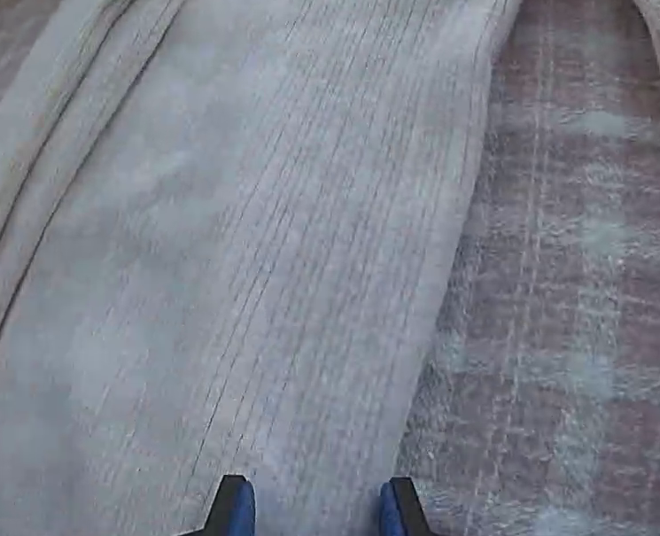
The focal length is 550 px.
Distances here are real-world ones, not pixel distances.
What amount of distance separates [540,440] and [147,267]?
130mm

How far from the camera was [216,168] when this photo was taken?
0.177m

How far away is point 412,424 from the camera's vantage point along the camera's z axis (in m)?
0.125

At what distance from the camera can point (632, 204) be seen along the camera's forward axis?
130 millimetres

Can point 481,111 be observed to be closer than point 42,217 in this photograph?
Yes

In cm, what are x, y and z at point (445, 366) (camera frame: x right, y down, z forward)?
(2.8, 2.3, 12.9)

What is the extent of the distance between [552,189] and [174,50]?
17.3 centimetres

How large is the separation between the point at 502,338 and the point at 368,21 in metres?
0.128

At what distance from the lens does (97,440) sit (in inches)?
5.96

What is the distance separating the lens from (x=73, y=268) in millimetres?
189

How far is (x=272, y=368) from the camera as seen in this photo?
13.9cm

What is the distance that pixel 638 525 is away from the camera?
0.319 feet

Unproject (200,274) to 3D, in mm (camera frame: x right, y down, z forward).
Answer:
(-39, 1, 161)

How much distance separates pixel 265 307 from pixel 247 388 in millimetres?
22

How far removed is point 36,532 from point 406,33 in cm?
21.4

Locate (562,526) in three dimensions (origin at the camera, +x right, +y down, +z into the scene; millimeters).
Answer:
(52, 55, 103)

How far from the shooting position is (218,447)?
0.134 metres

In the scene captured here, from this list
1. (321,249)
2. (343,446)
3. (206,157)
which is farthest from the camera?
(206,157)

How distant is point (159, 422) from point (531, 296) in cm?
10.6

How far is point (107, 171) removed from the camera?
0.203 m

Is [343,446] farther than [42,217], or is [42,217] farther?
[42,217]

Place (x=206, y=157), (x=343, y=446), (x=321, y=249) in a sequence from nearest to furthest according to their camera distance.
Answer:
(x=343, y=446), (x=321, y=249), (x=206, y=157)
